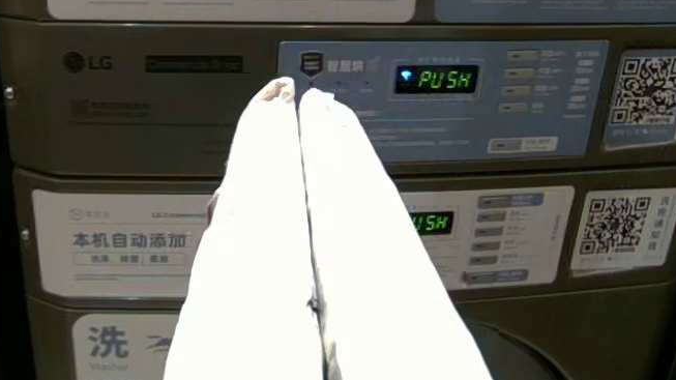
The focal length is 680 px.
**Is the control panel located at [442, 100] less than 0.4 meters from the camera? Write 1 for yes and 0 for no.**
0

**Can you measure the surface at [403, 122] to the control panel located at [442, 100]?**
about 0.036 meters

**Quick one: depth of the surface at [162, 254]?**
about 0.582 meters

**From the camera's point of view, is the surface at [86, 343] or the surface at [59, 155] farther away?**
the surface at [86, 343]

